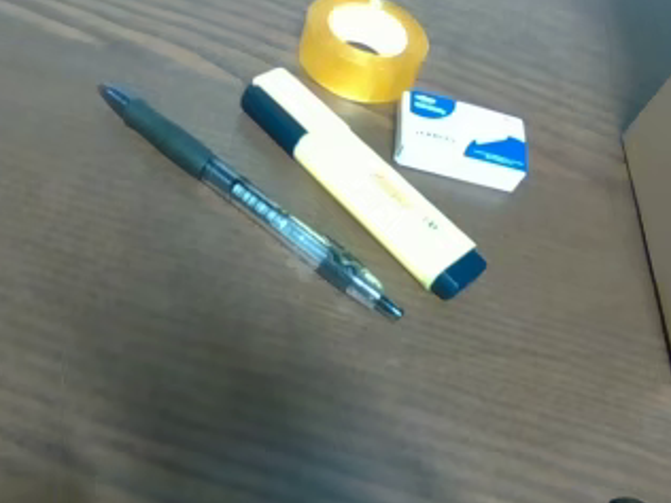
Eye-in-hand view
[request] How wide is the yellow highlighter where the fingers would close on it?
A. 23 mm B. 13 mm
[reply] A.
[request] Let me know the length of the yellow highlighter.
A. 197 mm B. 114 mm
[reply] B.
